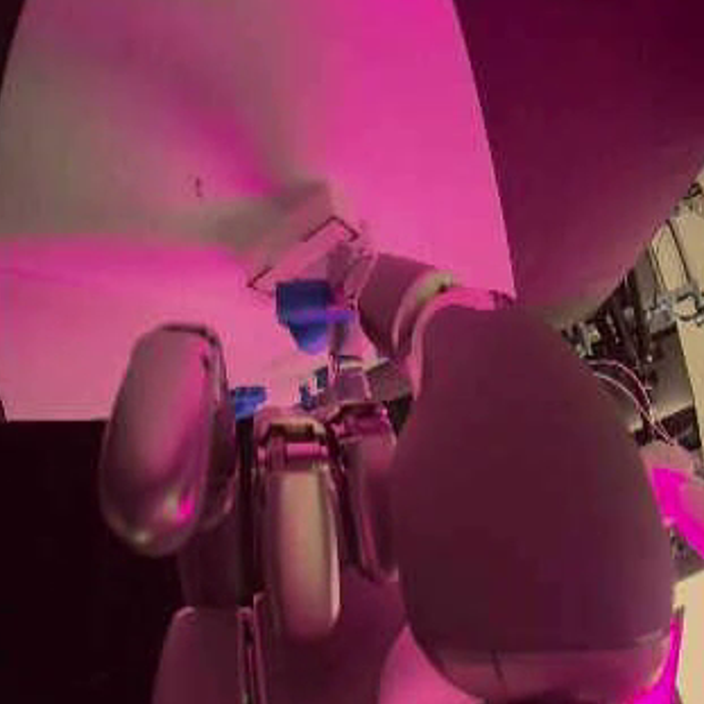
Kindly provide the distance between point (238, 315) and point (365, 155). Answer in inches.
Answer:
4.8 in
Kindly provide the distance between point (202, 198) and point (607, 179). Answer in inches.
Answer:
9.1 in
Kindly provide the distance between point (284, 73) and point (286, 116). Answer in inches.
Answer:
0.5 in
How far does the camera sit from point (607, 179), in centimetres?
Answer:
14.3 cm
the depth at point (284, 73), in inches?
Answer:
3.0 in
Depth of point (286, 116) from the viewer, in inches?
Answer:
3.6 in
